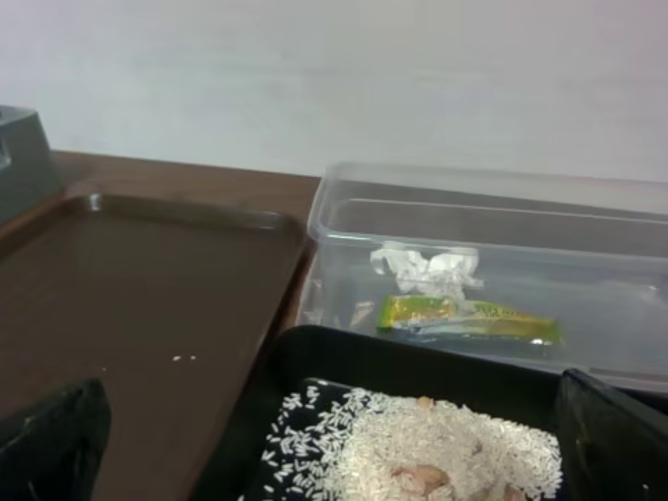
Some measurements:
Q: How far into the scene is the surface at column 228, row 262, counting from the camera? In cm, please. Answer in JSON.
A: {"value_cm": 43}
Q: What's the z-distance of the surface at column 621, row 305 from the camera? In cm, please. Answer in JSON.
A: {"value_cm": 40}
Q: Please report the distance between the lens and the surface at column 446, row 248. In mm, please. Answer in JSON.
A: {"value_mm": 379}
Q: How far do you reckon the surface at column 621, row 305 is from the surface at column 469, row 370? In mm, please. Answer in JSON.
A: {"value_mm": 200}
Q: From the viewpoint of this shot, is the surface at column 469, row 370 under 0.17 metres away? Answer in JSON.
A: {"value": false}
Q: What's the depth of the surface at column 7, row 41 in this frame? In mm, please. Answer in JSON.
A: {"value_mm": 608}
